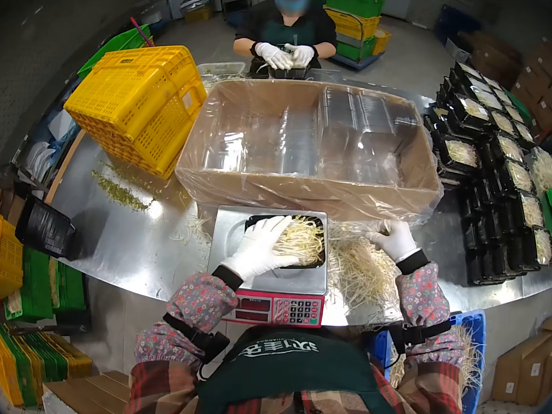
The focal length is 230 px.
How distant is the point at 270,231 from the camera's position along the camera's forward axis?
1.629 ft

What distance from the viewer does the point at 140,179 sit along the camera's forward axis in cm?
80.7

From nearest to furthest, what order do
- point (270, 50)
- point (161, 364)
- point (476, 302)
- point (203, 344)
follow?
point (161, 364) < point (203, 344) < point (476, 302) < point (270, 50)

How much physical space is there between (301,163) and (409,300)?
0.556 m

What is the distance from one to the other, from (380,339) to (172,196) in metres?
0.813

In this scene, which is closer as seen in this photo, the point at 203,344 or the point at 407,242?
the point at 203,344

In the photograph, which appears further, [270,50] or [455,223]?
[270,50]

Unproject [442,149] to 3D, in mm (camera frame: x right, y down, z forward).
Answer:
(569, -199, 630)

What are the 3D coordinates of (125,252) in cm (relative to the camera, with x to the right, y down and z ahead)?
(-53.3, 15.8, 68.5)

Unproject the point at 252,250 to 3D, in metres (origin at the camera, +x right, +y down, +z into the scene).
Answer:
(-0.048, 0.087, 0.460)

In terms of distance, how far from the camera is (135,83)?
52.2 centimetres

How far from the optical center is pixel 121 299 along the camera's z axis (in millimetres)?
1318

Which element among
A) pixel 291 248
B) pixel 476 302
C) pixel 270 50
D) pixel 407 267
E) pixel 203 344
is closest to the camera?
pixel 203 344

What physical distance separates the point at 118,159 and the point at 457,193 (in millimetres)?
1451

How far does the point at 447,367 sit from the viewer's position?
222 millimetres

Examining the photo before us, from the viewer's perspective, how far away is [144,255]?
2.227 feet

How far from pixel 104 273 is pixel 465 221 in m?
1.351

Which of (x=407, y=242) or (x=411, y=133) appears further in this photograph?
(x=411, y=133)

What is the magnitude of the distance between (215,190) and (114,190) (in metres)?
0.529

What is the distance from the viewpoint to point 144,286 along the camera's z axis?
628mm

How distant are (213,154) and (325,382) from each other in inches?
29.67

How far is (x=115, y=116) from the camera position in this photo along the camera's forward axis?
0.484 meters

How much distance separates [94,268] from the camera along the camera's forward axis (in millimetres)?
658
